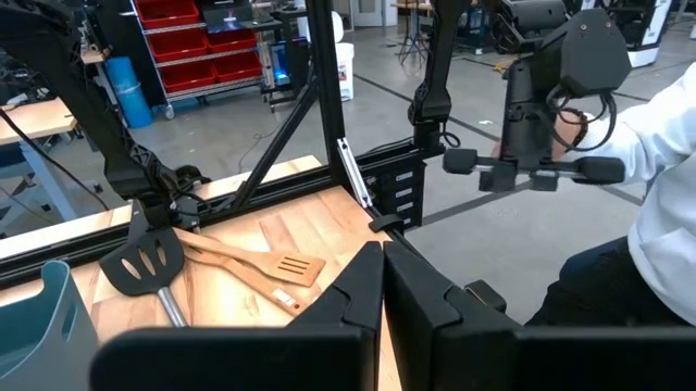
What distance is point (256, 200) from the camera at? Use millimeters. Digits only.

724

Is point (635, 279) farther from the camera than point (36, 375)? Write 1 for yes and 0 for no.

1

Need to know how much deeper point (471, 199) is than point (286, 360). Use millimeters. Digits only.

2118

